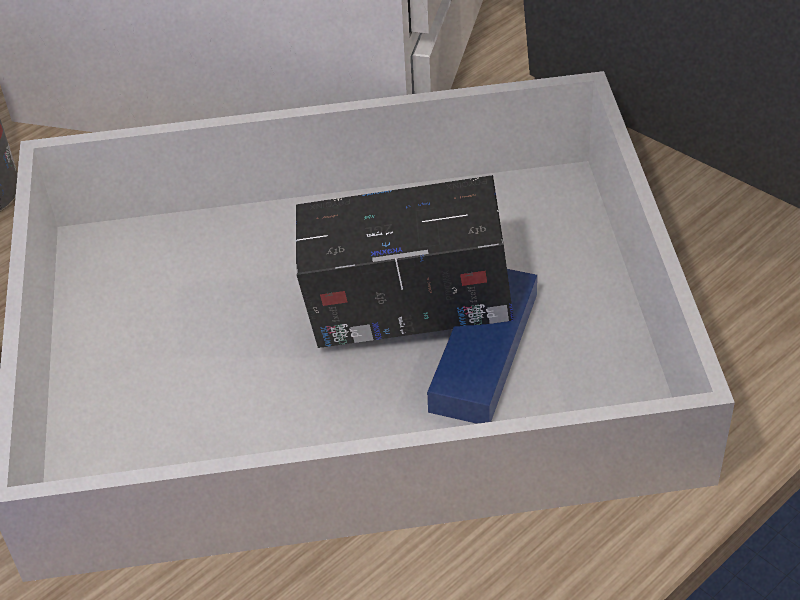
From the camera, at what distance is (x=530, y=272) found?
0.922m

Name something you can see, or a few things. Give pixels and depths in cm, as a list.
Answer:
- block (481,359): 84.3 cm

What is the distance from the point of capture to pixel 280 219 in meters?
0.970

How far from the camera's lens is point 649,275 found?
2.822 feet

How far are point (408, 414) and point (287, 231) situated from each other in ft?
0.611

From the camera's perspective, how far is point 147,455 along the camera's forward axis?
83.0cm

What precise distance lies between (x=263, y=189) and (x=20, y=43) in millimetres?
212

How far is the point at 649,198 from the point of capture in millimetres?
861

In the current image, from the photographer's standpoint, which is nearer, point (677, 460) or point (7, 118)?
point (677, 460)

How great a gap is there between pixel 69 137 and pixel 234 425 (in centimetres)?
23.8

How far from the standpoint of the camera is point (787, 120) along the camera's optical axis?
2.961 ft

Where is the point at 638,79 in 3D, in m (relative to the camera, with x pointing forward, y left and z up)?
(0.977, -0.169, 0.156)

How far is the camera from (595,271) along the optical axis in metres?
0.920

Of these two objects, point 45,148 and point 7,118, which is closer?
point 45,148

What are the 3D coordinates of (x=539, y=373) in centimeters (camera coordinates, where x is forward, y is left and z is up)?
(86.1, -8.7, -4.6)

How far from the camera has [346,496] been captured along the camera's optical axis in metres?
0.759

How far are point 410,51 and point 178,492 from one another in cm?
36.5
